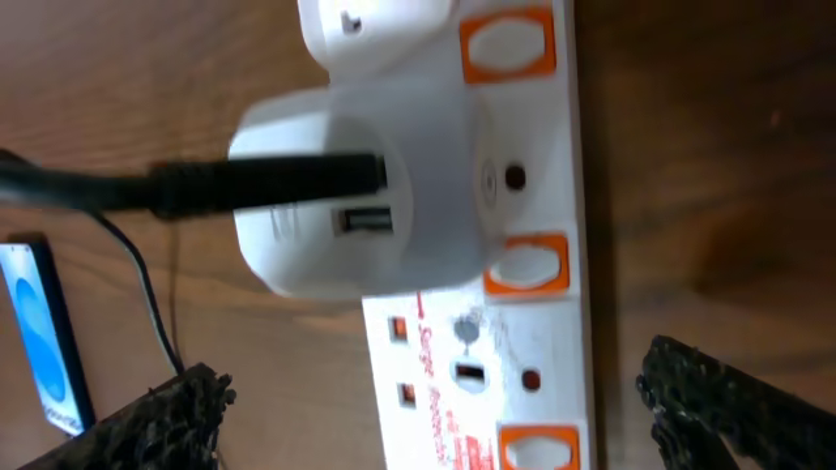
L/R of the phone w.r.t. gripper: Left.
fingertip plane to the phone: 0.190 m.
